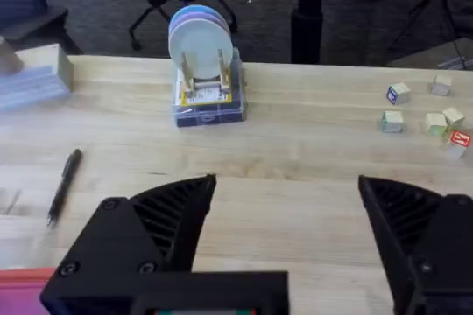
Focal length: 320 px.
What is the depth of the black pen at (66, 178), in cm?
54.5
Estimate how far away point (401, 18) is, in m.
2.489
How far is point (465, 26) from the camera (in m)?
2.389
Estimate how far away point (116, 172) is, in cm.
54.5
